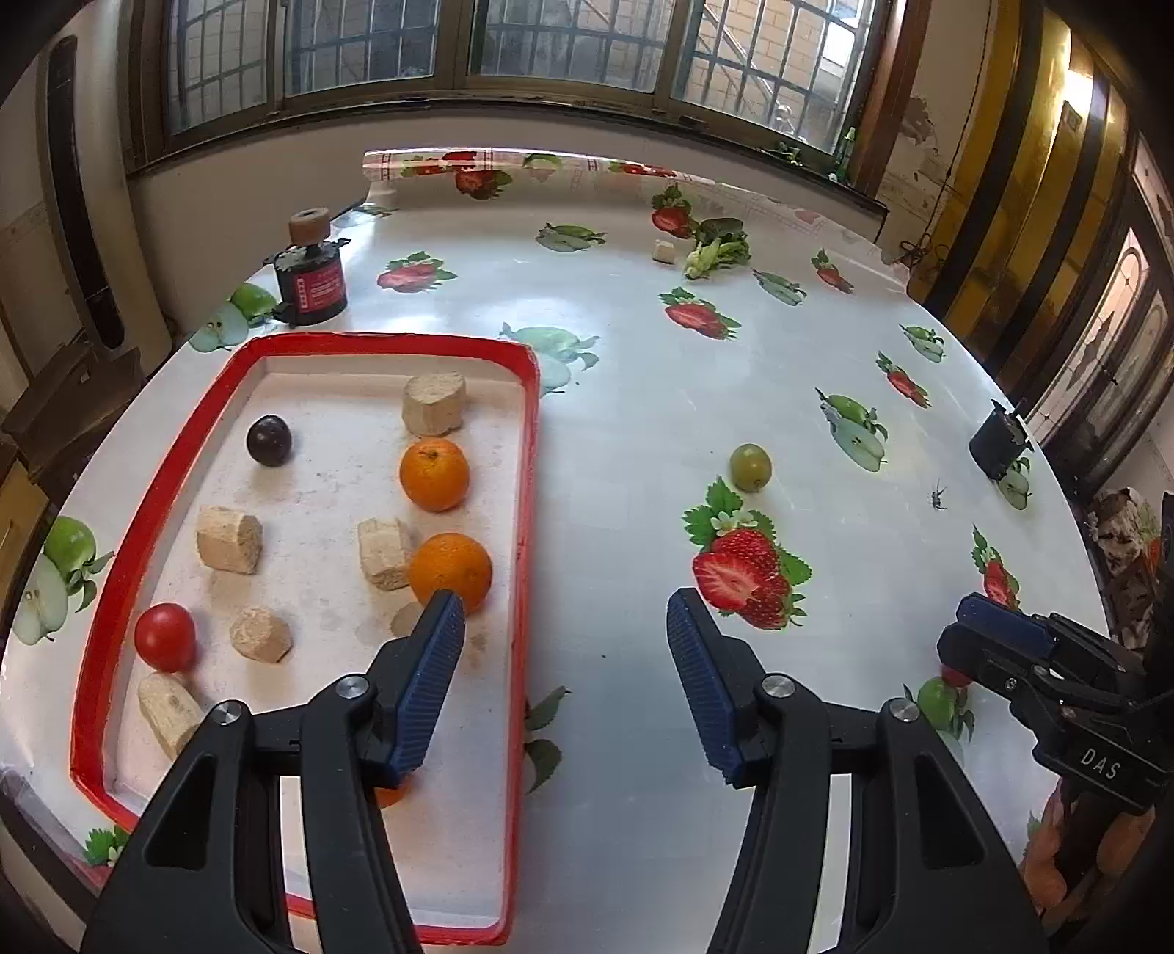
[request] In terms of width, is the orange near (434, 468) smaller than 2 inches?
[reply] Yes.
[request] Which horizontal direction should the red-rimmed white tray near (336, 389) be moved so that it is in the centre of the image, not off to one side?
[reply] Right.
